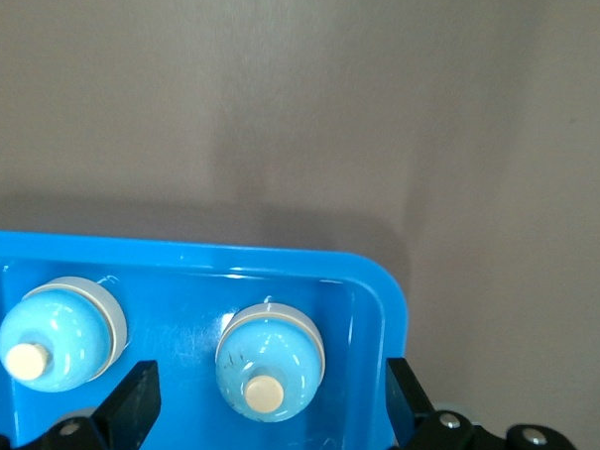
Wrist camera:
[request] Looking at this photo, what's the depth of the surface at (118, 131)?
[reply] 21.5 cm
[request] Is it the blue bell at pixel (268, 363) or the surface at (591, 264) that's closer to the camera? It may not be in the frame, in which case answer "absent".
[reply] The blue bell at pixel (268, 363)
